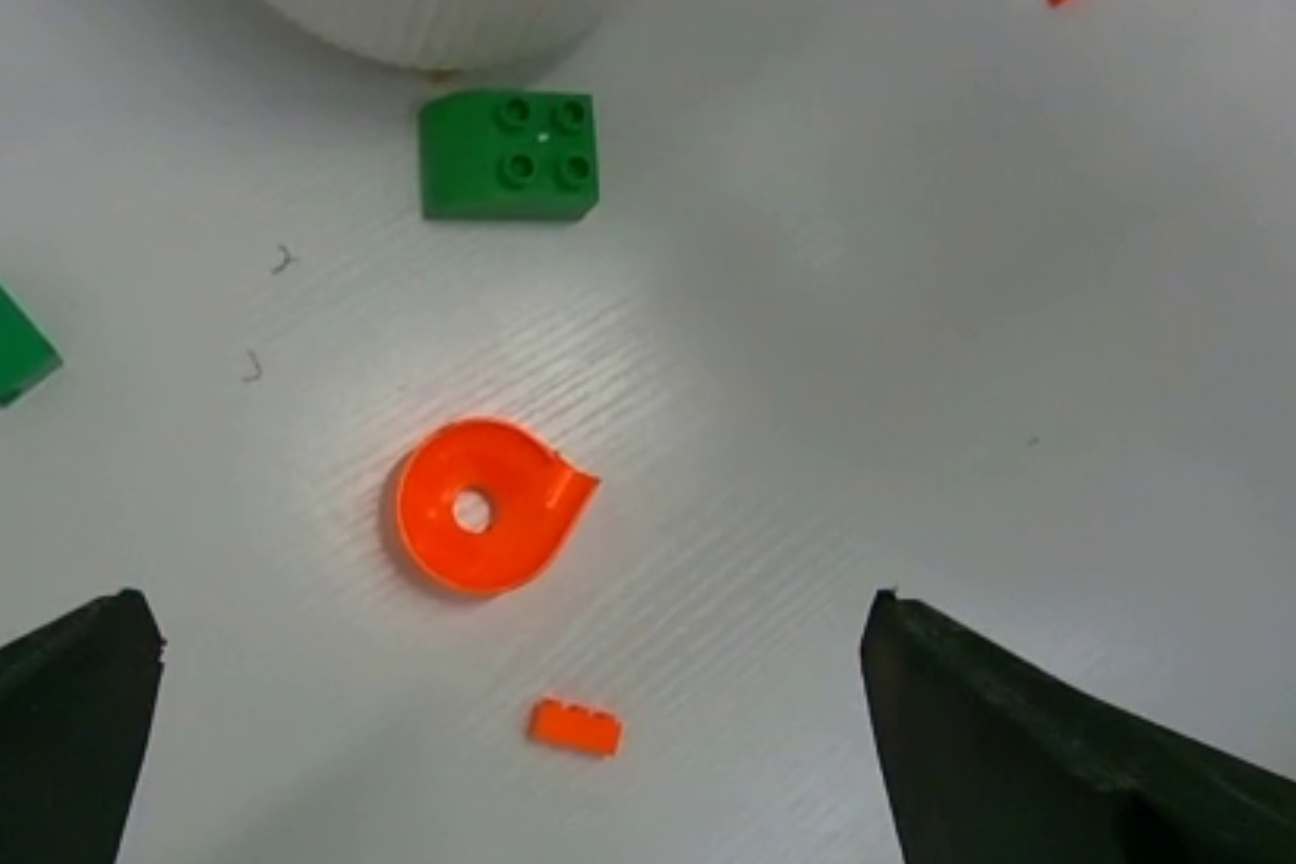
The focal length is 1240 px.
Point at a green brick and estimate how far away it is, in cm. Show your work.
Pixel: (509, 152)
Endpoints: (417, 156), (597, 156)
Apparent span = 597 - 417 = 180 px
Actual span: about 5.1 cm
Distance = focal length * actual span / apparent span = 1240 * 5.1 / 180 = 35.1 cm
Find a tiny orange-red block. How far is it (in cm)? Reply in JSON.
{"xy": [572, 726], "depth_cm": 34.3}
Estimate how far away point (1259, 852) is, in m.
0.071
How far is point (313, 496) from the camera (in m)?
0.337
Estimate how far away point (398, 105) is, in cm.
35.6
